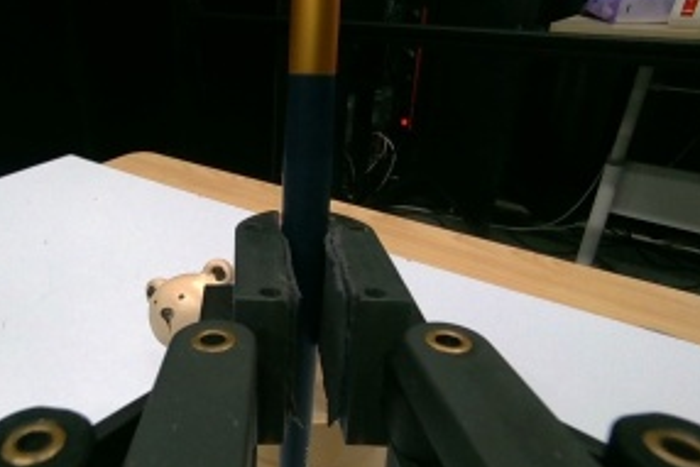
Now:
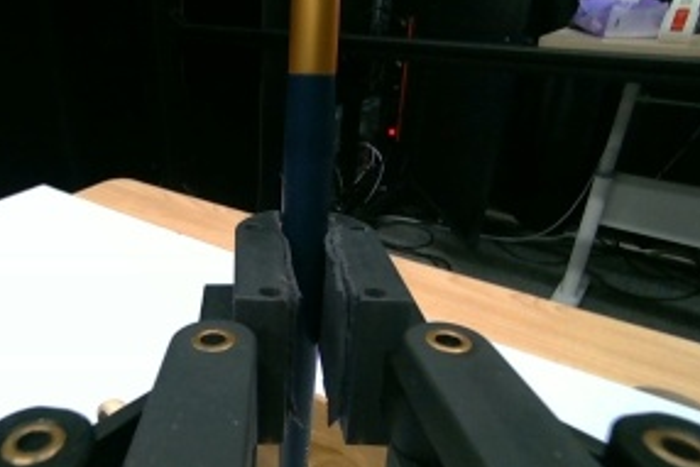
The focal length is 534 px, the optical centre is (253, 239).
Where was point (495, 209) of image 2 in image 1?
[505, 199]
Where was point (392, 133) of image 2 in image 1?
[405, 123]
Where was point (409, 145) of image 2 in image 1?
[422, 134]
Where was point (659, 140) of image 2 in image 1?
[671, 128]
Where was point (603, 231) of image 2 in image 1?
[613, 219]
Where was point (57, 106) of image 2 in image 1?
[77, 91]
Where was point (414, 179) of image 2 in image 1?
[426, 169]
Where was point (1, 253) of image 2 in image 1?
[36, 210]
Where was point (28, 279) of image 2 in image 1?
[62, 232]
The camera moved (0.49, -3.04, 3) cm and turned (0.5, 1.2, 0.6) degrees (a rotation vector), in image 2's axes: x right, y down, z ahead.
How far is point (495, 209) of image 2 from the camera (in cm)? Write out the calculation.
Same point in image 1: (505, 199)
Lens distortion: small
With the camera's turn undone = (505, 199) rotated by (-0.5, -1.2, -0.6) degrees = (491, 201)
Parallax in y = 201 - 209 = -8 px, too small to triangulate
Depth ≈ 181.0 cm
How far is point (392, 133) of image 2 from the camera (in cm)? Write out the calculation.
Same point in image 1: (405, 123)
Lens distortion: small
With the camera's turn undone = (405, 123) rotated by (-0.5, -1.2, -0.6) degrees = (392, 127)
Parallax in y = 127 - 133 = -6 px, too small to triangulate
Depth ≈ 192.7 cm
